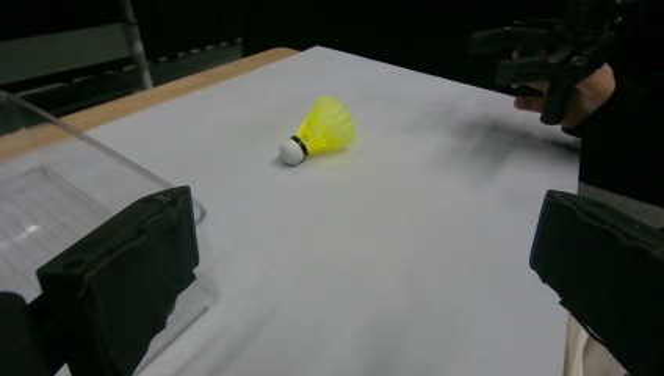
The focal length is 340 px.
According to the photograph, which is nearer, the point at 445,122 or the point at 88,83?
the point at 445,122

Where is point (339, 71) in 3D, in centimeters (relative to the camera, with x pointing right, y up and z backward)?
(1.2, 20.9, -60.6)

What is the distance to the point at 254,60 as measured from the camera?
2.107ft

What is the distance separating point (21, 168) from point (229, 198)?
20.4cm

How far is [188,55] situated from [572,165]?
2201mm

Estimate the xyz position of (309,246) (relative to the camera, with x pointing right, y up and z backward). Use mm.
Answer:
(-19, -48, -281)

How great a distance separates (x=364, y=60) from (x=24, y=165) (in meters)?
0.543

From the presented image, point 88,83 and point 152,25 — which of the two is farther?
point 152,25

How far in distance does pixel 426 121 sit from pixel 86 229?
1.345 feet

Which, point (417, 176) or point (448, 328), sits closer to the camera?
point (448, 328)

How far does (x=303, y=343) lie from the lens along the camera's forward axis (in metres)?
0.216

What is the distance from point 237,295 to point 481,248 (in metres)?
0.205

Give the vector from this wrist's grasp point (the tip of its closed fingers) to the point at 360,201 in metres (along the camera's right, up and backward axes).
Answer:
(0.018, -0.005, -0.218)

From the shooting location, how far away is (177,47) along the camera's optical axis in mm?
2017

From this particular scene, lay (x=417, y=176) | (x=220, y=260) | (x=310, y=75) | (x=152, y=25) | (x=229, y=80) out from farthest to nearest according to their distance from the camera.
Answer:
(x=152, y=25)
(x=310, y=75)
(x=229, y=80)
(x=417, y=176)
(x=220, y=260)

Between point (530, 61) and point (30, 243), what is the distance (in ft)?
1.518

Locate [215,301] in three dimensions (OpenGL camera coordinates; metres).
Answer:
(-0.081, -0.078, -0.233)

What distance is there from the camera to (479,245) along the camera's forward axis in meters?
0.296

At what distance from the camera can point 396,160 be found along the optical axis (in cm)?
39.3

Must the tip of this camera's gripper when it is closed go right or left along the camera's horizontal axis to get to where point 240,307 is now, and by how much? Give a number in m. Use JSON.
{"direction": "left", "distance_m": 0.072}

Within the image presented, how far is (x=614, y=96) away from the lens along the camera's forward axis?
0.390 meters

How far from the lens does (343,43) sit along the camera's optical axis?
3.334 ft

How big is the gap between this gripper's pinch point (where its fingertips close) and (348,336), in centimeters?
14.1

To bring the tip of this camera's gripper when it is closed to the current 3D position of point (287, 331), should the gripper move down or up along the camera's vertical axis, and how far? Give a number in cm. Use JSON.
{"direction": "down", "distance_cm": 8.6}

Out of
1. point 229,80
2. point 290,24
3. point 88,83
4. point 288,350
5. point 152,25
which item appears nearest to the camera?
point 288,350

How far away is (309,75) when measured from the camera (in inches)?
22.74

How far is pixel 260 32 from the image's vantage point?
1260mm
